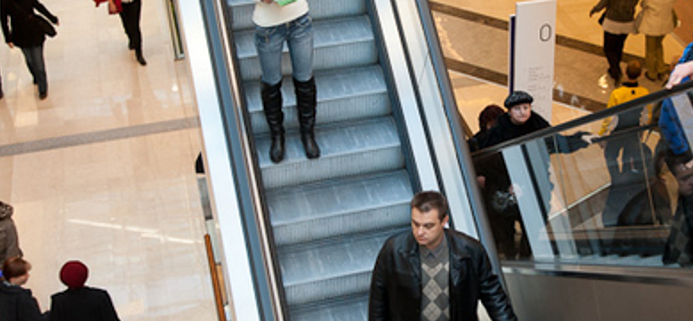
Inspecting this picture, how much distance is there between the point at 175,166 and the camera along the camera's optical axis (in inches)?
477

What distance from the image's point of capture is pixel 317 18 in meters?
7.57

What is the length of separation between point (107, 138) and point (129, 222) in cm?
190

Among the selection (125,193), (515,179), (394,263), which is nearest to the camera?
(394,263)

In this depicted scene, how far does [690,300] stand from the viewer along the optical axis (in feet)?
15.2

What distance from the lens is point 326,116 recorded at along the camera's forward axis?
23.4ft

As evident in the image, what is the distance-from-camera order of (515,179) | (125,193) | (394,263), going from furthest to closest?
(125,193), (515,179), (394,263)

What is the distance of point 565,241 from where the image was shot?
19.5ft

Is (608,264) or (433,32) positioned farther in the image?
(433,32)

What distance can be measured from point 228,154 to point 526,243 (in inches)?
71.3

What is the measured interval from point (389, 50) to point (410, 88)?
0.36m

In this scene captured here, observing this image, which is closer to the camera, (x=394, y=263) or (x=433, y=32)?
(x=394, y=263)

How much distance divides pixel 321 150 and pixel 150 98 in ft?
23.3

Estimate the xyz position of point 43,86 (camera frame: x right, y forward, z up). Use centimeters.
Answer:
(-369, 1378, 90)

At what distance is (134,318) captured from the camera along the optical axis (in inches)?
389

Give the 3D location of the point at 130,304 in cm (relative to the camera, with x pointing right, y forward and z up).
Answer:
(-194, 1007, -131)

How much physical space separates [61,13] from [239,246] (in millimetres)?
10905

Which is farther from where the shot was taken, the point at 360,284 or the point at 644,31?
the point at 644,31

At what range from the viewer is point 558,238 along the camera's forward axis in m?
6.01

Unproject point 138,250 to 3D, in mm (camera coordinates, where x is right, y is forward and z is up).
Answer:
(-2014, 10792, -879)

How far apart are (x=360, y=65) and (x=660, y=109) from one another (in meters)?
3.23

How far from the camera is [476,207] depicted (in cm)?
604

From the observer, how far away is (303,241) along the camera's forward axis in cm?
666
